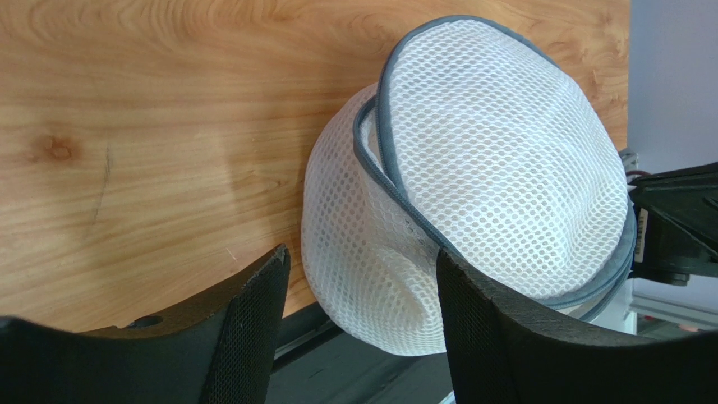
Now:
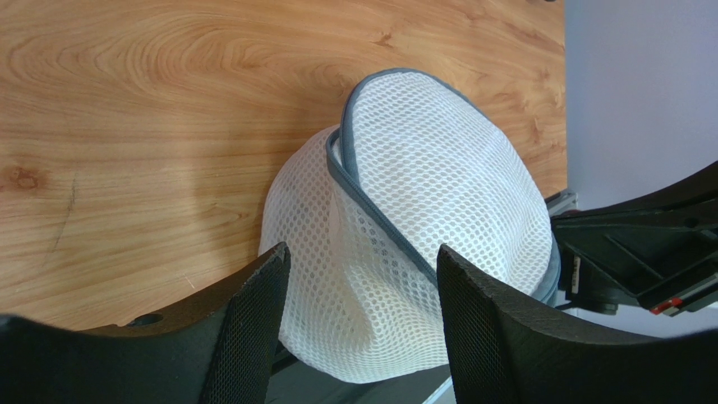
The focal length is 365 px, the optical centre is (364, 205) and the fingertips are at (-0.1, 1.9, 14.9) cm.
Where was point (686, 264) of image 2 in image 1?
out of view
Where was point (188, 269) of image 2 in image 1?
[228, 239]
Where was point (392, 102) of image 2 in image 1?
[437, 63]
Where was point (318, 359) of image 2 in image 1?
[367, 333]
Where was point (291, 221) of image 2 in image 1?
[335, 192]
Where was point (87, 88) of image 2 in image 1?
[113, 49]
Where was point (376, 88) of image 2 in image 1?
[418, 48]
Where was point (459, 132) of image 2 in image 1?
[516, 93]
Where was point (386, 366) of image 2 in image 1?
[438, 344]
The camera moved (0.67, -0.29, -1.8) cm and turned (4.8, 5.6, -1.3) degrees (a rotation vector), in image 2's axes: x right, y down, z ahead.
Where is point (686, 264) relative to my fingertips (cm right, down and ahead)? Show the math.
In image 1: out of view, so can't triangulate
Depth ≈ 23.7 cm
Right of the camera ≈ 21.2 cm
Down from the camera ≈ 3.9 cm
Offset = (right, down, depth) - fingertips = (21.2, 3.9, 23.7) - (-0.1, 1.9, 14.9) = (21.3, 2.0, 8.8) cm
Is that point where the fingertips would close? no
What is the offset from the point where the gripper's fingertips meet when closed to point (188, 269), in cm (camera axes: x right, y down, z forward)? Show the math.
In image 1: (228, 239)
Lens distortion: small
Corrected for the turn = (228, 239) rotated by (-4.8, -5.6, 1.3) degrees = (183, 269)
Shift in x = 183 - 188 = -5 px, too small to triangulate
Depth ≈ 20.3 cm
Right of the camera = (x - centre x) * depth / focal length = (188 - 364) * 20.3 / 365 = -9.8 cm
Down from the camera = (y - centre y) * depth / focal length = (269 - 205) * 20.3 / 365 = 3.6 cm
Offset = (right, down, depth) - fingertips = (-9.8, 3.6, 20.3) - (-0.1, 1.9, 14.9) = (-9.7, 1.7, 5.4) cm
Is that point where the fingertips would close? no
